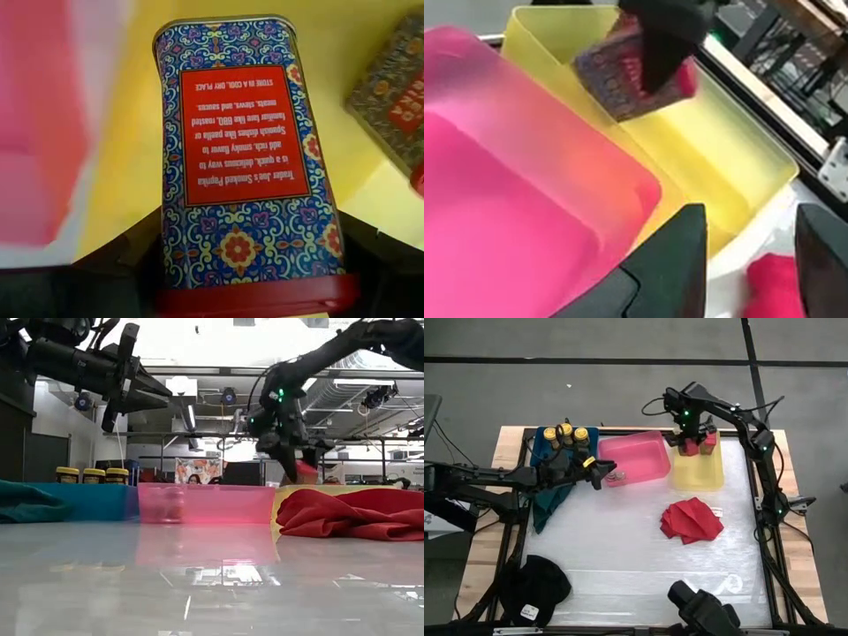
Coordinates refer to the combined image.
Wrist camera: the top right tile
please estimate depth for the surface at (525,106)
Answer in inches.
14.6 in
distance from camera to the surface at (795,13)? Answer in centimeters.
149.7 cm
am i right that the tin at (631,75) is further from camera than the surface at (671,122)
No
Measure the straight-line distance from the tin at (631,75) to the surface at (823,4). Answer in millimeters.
1394 mm
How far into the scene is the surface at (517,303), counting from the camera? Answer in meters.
0.316 m
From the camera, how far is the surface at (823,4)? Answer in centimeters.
153.9 cm
